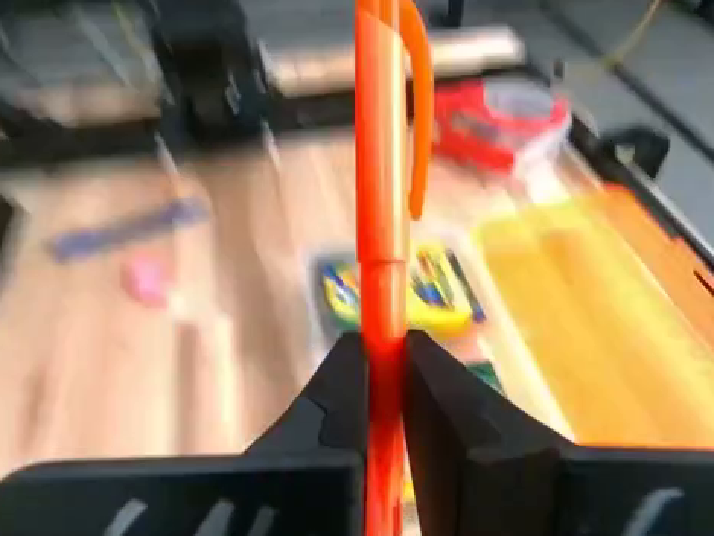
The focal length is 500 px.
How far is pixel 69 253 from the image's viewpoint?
422mm

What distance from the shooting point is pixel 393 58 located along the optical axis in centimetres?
9.2

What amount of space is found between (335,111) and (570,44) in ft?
7.929

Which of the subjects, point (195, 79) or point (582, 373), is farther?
point (195, 79)

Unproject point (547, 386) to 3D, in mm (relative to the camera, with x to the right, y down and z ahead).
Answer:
(128, 79, 335)

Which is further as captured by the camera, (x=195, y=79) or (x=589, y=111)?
(x=589, y=111)

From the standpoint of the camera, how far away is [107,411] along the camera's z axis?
0.327 metres

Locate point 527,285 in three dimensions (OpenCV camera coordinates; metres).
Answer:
(0.133, 0.014, 0.390)

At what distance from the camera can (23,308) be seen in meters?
0.384

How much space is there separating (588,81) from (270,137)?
2190 mm

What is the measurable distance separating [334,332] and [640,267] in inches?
9.88

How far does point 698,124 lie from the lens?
80.97 inches

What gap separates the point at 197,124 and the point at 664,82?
2447 millimetres

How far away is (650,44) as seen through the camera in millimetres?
2503

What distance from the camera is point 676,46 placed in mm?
2492

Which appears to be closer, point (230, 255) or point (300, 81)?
point (230, 255)

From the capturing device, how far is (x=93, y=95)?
579 mm
